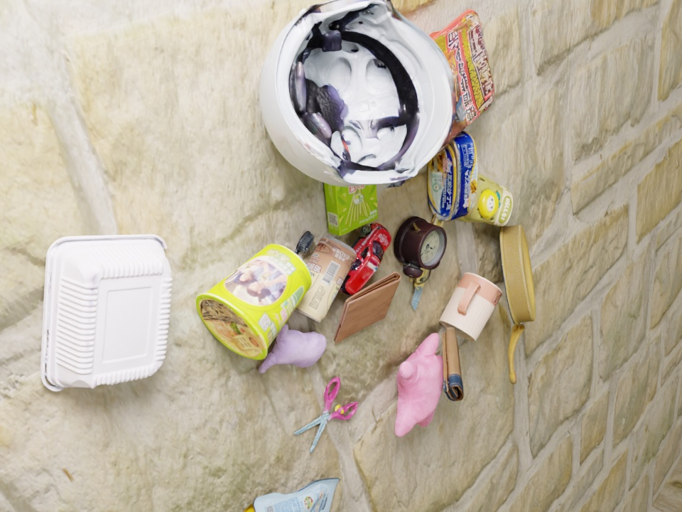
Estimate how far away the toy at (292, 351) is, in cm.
95.1
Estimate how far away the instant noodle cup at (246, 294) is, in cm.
83.4
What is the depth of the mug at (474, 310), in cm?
121.6
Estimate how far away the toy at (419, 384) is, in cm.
119.2
